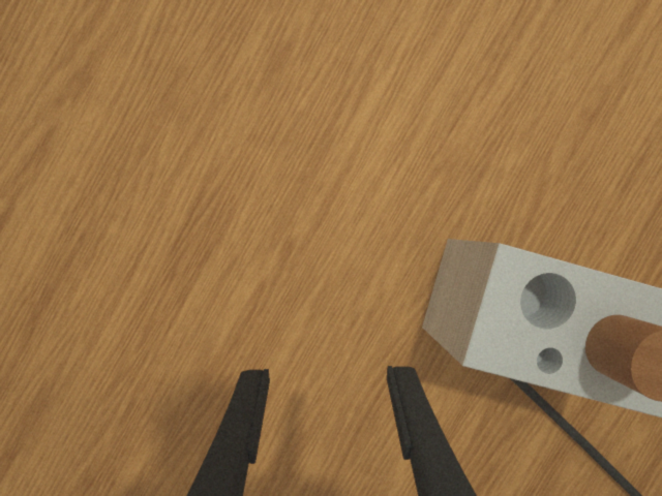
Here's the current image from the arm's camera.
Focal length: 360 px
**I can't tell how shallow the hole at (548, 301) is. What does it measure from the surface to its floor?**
0.022 m

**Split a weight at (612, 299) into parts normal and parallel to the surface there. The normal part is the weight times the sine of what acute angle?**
90 degrees

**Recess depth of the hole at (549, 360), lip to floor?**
0.013 m

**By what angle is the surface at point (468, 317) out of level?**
90 degrees

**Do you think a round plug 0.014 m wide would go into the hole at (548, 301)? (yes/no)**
Yes

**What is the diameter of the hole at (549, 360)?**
0.012 m

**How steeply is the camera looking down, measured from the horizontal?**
86 degrees

